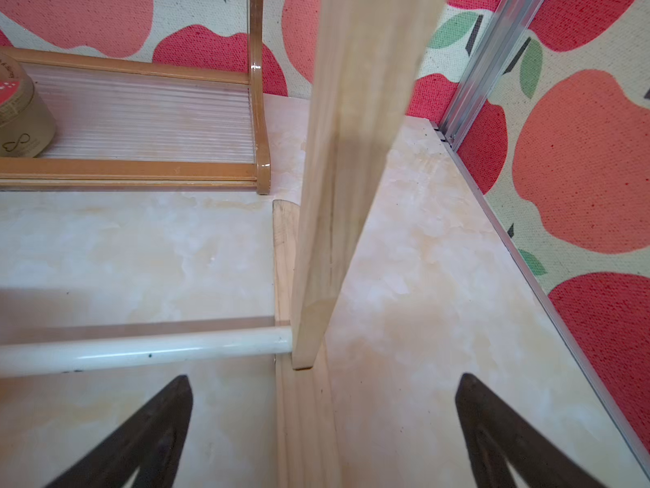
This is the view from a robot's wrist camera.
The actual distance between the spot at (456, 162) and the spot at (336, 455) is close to thirty-four centimetres.
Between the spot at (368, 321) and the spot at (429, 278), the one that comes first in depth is the spot at (368, 321).
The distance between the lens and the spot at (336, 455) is fourteen centimetres.
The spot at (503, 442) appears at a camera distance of seven centimetres.
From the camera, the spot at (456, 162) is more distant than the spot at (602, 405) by sixteen centimetres.
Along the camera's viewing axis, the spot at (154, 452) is eight centimetres out.
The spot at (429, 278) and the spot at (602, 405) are fourteen centimetres apart.
